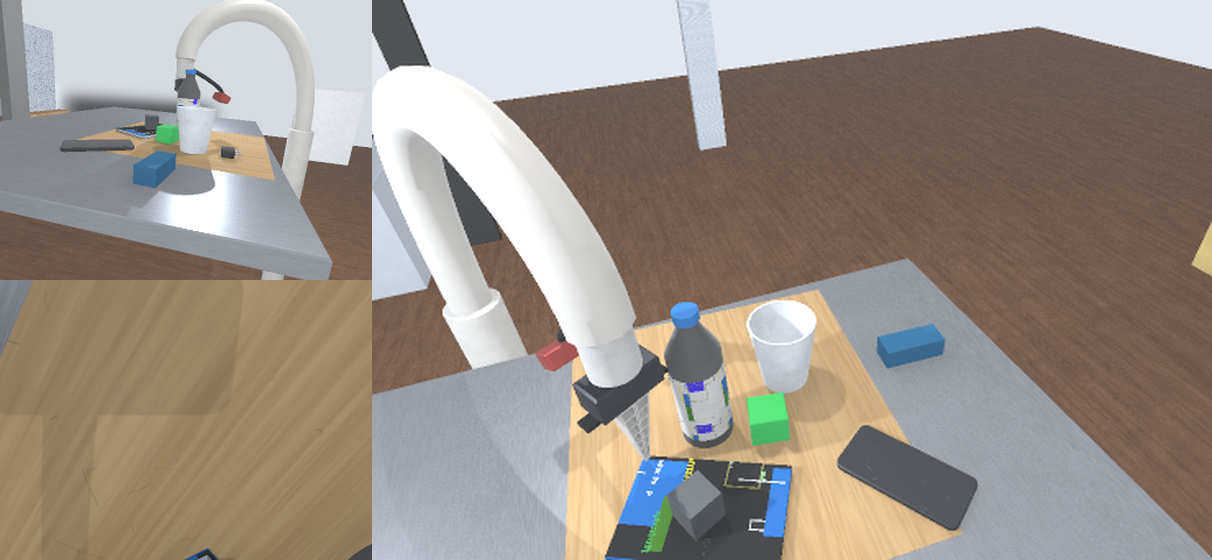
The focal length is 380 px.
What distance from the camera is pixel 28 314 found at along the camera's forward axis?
11.0cm

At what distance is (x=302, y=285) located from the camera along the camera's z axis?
100mm

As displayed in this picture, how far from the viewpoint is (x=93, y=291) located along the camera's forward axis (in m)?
0.106

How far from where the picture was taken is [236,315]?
105 mm

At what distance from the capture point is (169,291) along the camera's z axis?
0.104m

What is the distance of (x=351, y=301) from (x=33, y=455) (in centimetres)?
11.1

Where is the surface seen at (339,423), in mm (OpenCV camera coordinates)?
(50, 1, 118)

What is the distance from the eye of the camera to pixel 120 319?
109 mm

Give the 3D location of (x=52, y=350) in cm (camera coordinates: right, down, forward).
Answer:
(-3.9, -2.0, 11.5)

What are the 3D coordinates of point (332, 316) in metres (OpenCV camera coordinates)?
(0.042, -0.029, 0.103)

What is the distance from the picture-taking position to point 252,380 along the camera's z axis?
0.374 ft

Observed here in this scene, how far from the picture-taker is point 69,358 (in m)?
0.115

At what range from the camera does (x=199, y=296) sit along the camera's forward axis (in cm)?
10.4
